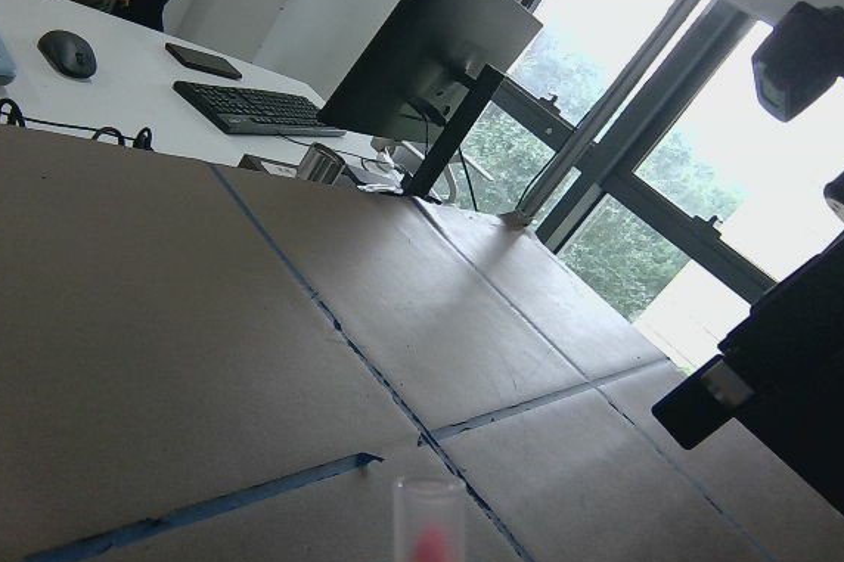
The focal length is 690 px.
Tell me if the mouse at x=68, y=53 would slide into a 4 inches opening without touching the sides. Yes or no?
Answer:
yes
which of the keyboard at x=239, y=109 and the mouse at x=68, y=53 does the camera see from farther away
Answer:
the keyboard
